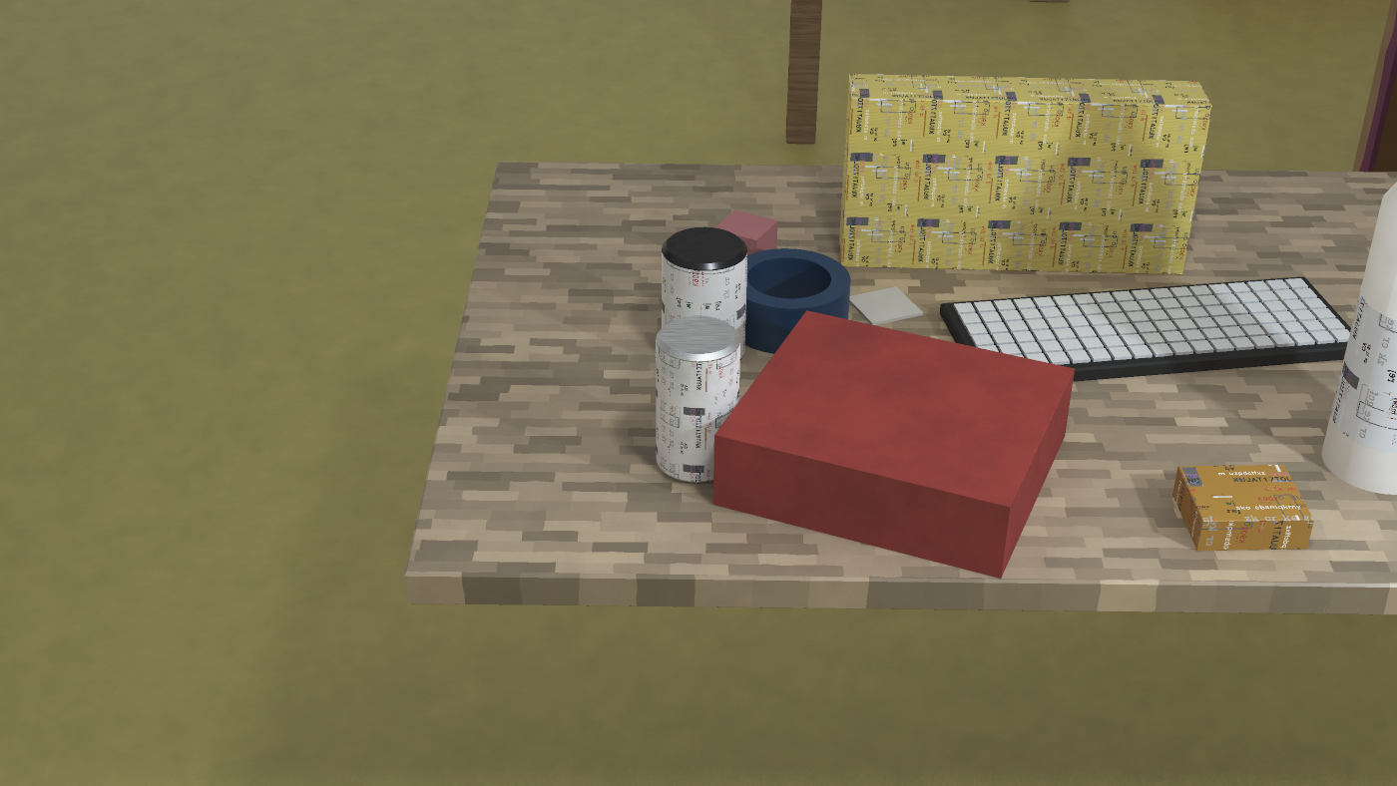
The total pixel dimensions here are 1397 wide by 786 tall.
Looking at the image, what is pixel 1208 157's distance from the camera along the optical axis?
3553mm

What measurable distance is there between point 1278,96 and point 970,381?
262.0 centimetres

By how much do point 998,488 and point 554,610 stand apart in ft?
3.725

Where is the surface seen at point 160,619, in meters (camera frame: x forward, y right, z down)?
(2.352, -0.697, 0.294)

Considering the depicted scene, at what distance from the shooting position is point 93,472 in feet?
8.615

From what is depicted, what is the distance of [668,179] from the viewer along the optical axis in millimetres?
1916

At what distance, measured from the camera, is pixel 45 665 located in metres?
2.275

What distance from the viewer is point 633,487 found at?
145.0cm

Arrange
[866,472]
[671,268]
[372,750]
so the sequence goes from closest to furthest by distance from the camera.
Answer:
1. [866,472]
2. [671,268]
3. [372,750]

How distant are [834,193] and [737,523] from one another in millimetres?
583

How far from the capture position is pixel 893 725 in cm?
220.0

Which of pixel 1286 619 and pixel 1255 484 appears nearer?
pixel 1255 484

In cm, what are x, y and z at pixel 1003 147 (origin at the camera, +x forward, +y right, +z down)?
(168.5, 28.3, -22.8)

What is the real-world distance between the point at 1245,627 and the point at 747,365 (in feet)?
3.478

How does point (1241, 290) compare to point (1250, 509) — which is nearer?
point (1250, 509)

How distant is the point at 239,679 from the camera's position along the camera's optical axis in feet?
7.405

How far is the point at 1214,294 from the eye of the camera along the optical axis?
169.0 centimetres
